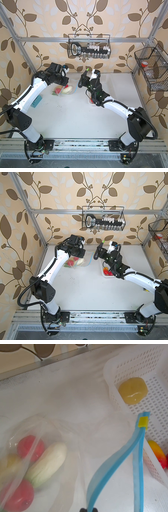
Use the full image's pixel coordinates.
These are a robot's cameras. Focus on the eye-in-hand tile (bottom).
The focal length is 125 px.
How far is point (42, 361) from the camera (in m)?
0.41
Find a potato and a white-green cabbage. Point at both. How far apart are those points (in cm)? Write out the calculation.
Potato: at (5, 464), depth ≈ 30.2 cm
White-green cabbage: at (48, 463), depth ≈ 29.1 cm
Offset in the image plane ≈ 10.8 cm
Depth offset = 30.2 - 29.1 = 1.1 cm
Distance = sqrt(offset in the image plane^2 + depth offset^2) = sqrt(10.8^2 + 1.1^2) = 10.9 cm
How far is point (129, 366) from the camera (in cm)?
32.6
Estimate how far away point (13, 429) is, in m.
0.34
